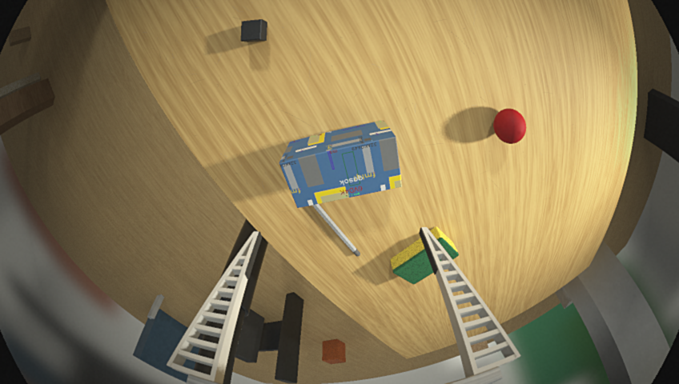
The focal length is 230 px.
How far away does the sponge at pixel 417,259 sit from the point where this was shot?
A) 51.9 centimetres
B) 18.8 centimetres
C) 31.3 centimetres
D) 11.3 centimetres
C)
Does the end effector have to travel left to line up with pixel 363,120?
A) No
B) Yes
A)
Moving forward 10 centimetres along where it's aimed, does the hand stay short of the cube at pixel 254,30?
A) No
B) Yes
B)
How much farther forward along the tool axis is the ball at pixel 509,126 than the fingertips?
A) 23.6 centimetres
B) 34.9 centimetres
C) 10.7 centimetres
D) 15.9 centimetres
C)
